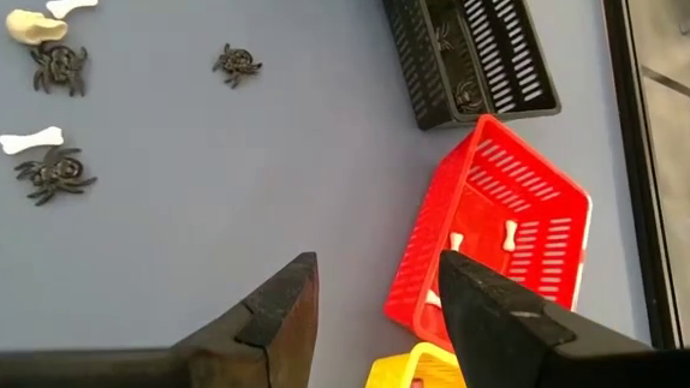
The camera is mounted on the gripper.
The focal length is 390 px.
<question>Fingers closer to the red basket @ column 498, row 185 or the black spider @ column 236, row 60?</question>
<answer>the black spider</answer>
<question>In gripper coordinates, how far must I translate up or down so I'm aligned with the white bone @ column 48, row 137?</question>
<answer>2.0 cm up</answer>
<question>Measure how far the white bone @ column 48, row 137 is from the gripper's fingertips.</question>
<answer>19.0 cm</answer>
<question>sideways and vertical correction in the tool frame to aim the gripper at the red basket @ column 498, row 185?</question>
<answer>11.2 cm right, then 3.4 cm down</answer>
